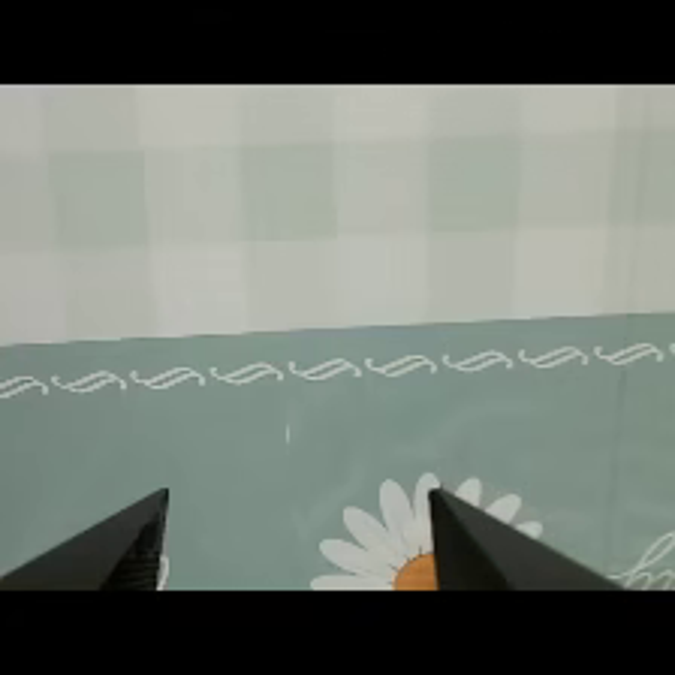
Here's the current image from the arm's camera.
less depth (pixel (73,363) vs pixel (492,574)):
Pixel (492,574).
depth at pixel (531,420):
13.1 inches.
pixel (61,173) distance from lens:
11.5 inches.
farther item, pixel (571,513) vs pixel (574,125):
Pixel (571,513).
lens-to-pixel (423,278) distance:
12.3 inches.
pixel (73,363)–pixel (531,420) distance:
8.5 inches.
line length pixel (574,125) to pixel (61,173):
8.6 inches.
